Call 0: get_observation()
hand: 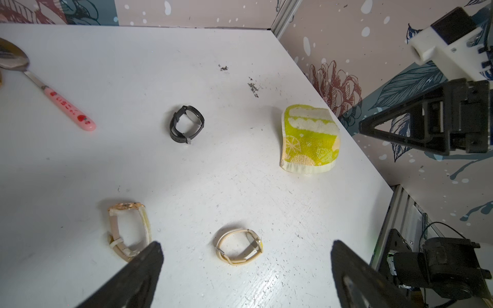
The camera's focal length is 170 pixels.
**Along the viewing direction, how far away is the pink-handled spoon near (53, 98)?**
24.8 centimeters

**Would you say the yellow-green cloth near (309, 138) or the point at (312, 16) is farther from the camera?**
the point at (312, 16)

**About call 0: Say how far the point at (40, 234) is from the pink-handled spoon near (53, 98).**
17.4 centimeters

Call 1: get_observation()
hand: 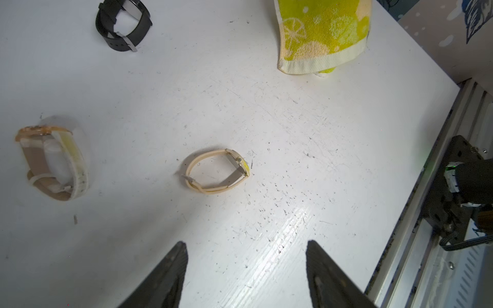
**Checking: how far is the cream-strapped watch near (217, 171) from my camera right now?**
21.4 centimeters

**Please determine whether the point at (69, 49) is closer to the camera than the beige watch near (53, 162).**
no

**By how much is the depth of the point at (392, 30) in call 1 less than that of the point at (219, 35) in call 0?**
11.6 centimeters

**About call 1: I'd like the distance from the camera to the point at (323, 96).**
29.1 centimeters

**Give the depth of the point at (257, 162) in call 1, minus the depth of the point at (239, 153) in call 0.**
-13.5 centimeters

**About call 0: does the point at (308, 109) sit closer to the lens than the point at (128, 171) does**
no

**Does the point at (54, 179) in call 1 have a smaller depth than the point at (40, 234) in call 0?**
yes

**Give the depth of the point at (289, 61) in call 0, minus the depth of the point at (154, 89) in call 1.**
41.6 centimeters

